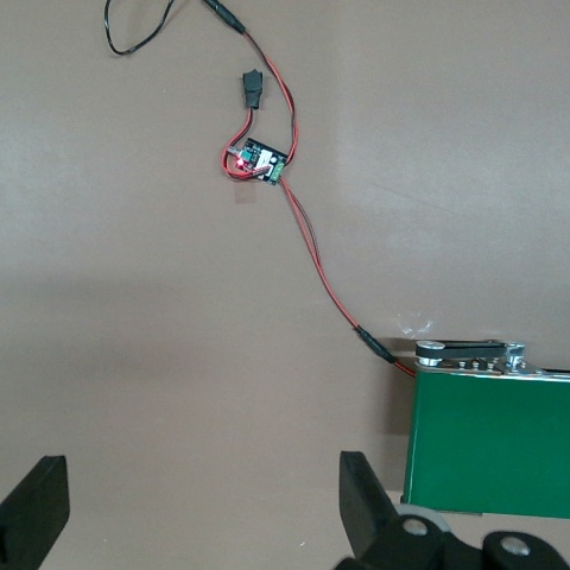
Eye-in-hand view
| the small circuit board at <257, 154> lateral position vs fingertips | 3.3 cm right |
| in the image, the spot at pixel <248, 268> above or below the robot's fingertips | above |
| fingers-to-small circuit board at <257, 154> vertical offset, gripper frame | 17.9 cm up |
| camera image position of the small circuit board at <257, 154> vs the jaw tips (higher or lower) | higher |
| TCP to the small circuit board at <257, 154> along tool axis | 35.3 cm |
